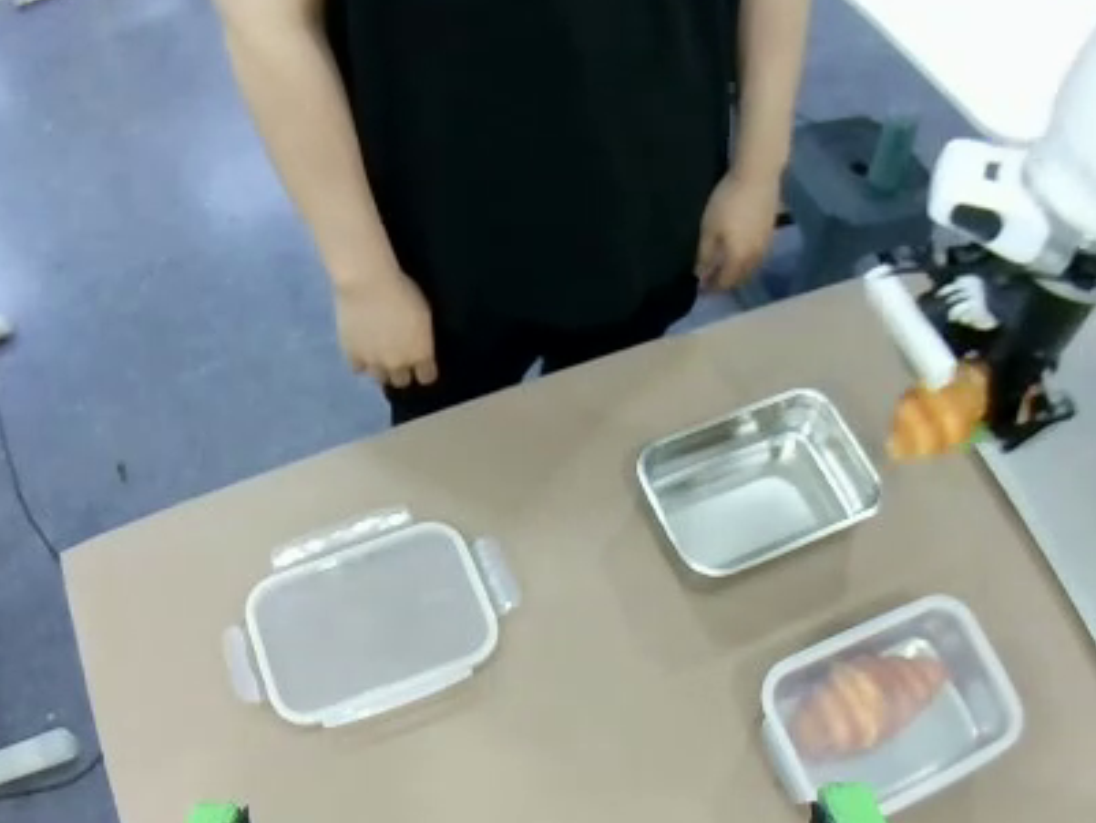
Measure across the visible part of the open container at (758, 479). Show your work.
Physical size ≈ 18.6 cm
Edges: (656, 523), (859, 441)
Apparent size = √((859 - 656)² + (523 - 441)²) = 219 px
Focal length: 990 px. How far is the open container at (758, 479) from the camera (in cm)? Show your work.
Distance from the camera = focal length × physical size / apparent size = 990 × 18.6 / 219 = 84.1 cm
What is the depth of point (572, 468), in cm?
84.0
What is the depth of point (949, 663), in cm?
75.0
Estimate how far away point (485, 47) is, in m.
0.640
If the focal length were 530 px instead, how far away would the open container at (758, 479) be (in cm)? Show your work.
Distance from the camera = focal length × physical size / apparent size = 530 × 18.6 / 219 = 45.0 cm
